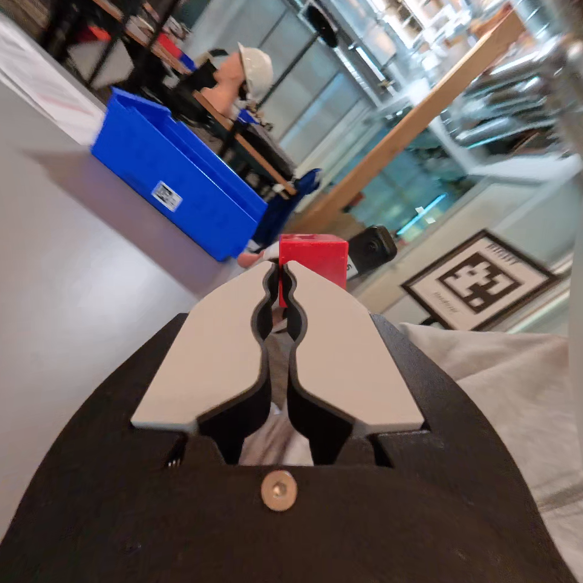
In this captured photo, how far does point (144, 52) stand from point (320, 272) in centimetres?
156.1

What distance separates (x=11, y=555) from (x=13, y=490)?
0.162 meters

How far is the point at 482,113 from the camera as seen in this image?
10.609 feet

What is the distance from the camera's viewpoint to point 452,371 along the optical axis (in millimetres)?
376

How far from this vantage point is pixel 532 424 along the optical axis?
11.43 inches

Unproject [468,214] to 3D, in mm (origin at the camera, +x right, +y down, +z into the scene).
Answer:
(2047, -899, 3560)

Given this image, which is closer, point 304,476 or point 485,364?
point 304,476

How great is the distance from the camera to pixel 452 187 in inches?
194.98

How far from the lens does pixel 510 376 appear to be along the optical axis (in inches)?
13.33

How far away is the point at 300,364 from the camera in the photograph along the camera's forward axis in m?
0.078

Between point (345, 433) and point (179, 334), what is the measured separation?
0.052 m

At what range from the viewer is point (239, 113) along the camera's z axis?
242.2 cm

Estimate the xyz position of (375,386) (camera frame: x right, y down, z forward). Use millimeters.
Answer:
(20, 22, 73)

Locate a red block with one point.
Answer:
(314, 260)

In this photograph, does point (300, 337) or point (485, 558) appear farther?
point (300, 337)

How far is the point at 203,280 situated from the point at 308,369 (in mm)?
401

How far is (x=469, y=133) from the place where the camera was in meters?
3.536

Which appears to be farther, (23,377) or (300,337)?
(23,377)

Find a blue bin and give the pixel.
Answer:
(176, 188)
